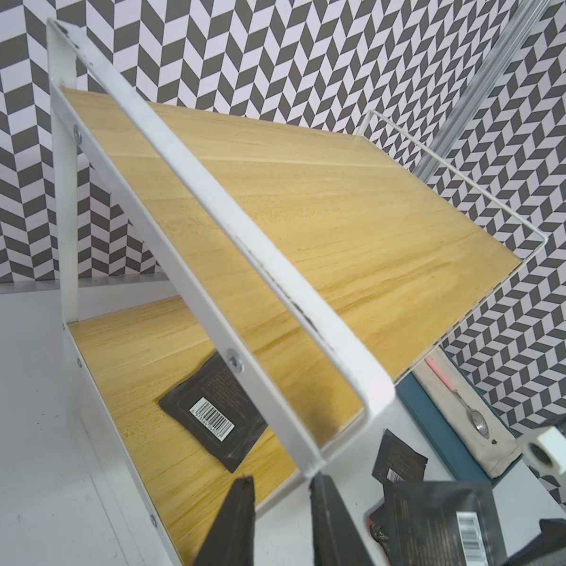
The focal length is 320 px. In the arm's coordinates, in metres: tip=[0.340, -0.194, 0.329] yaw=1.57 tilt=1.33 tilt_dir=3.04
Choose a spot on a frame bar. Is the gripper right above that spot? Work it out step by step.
Frame bar: at (195, 300)
Going straight down, the gripper lands: below the picture
Error right in the picture ≈ -0.029 m
Error up in the picture ≈ 0.045 m
Picture right, in the arm's axes = (cos(yaw), sin(yaw)) = (cos(1.57), sin(1.57)) = (0.001, 1.000)
Picture up, in the arm's axes = (-sin(yaw), cos(yaw)) = (-1.000, 0.001)
Move = error right × picture right + error up × picture up = -0.029 × (0.001, 1.000) + 0.045 × (-1.000, 0.001) = (-0.045, -0.029) m
Target = tip + move = (0.340, -0.194) + (-0.045, -0.029) = (0.295, -0.223) m
Length of the move = √((-0.045)² + (-0.029)²) = 0.054 m
Lined up (within 0.02 m)? 0.054 ≥ 0.02, so no
